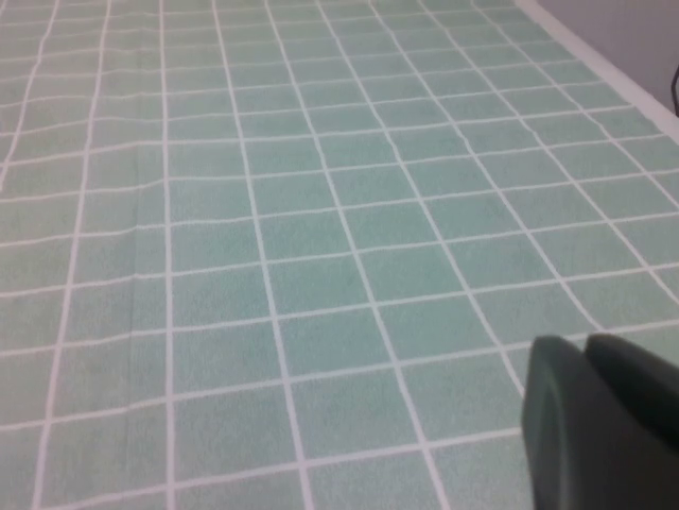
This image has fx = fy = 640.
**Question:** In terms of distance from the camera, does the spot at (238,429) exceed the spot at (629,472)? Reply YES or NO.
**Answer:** YES

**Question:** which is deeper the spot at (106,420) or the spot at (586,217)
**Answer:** the spot at (586,217)

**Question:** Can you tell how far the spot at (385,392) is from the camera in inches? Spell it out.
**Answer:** twelve inches

